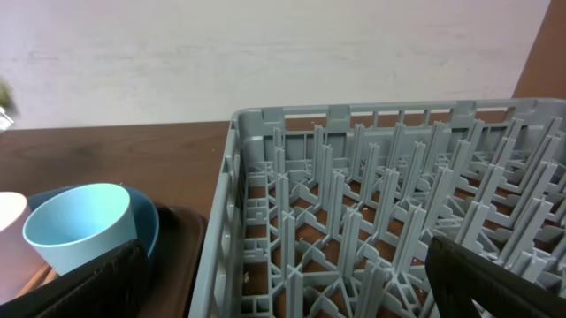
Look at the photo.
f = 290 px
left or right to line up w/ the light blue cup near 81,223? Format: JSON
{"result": "left"}
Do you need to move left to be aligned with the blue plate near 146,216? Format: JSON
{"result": true}
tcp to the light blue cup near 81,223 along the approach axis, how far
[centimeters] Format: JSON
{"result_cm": 14.5}
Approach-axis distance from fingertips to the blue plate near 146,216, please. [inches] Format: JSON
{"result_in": 6.9}
